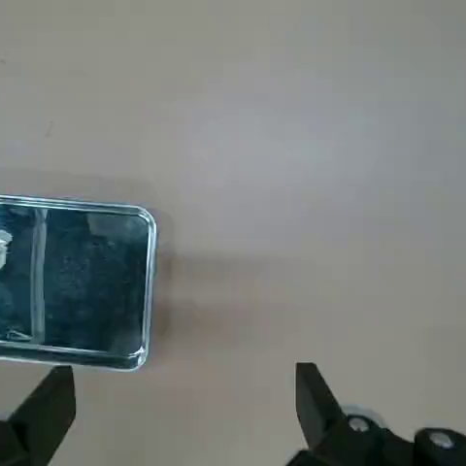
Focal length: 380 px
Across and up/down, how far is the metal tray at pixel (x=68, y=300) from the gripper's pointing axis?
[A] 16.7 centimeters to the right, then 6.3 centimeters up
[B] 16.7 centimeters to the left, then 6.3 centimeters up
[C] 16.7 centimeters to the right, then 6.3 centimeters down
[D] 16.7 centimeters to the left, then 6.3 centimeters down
[D] 16.7 centimeters to the left, then 6.3 centimeters down
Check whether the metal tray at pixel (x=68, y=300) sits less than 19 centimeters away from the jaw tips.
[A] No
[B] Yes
[A] No
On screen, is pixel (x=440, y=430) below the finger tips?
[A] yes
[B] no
[A] yes
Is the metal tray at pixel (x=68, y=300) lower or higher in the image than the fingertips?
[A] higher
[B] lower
[A] higher
